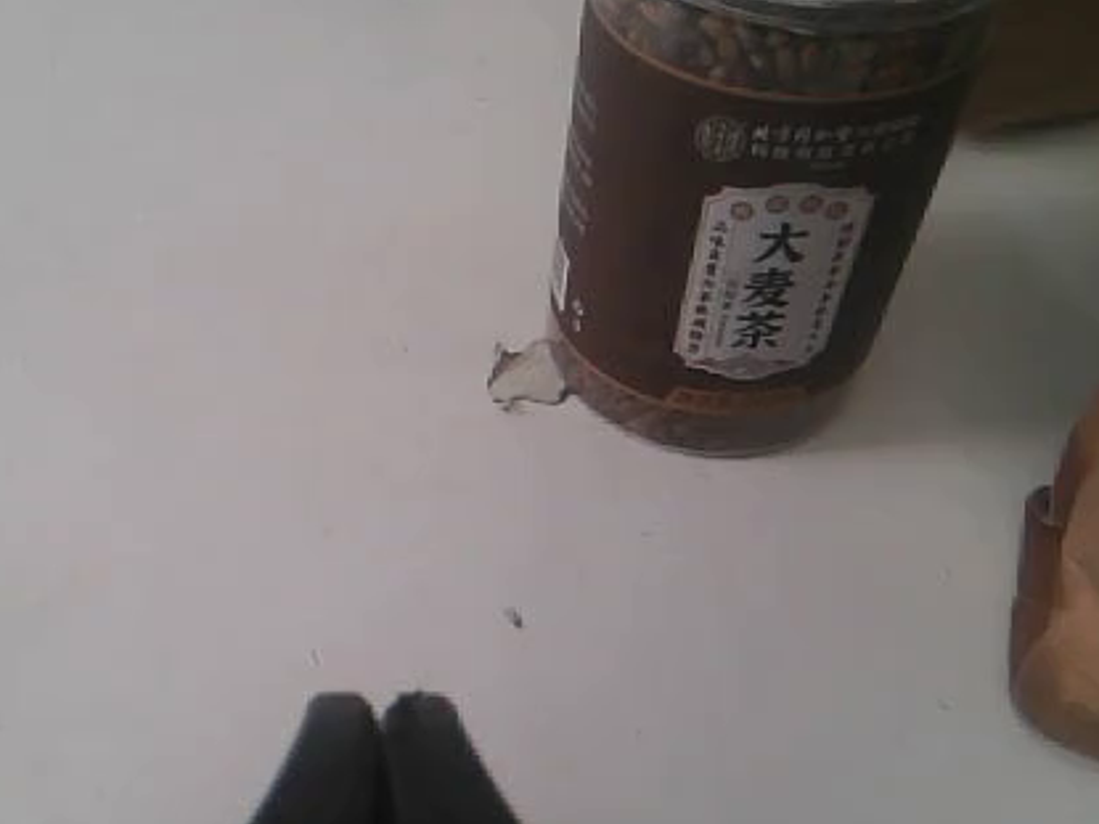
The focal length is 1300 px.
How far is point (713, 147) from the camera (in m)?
0.233
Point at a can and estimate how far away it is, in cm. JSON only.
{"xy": [750, 184], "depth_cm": 23.6}
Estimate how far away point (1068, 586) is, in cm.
24.7
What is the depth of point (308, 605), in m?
0.268
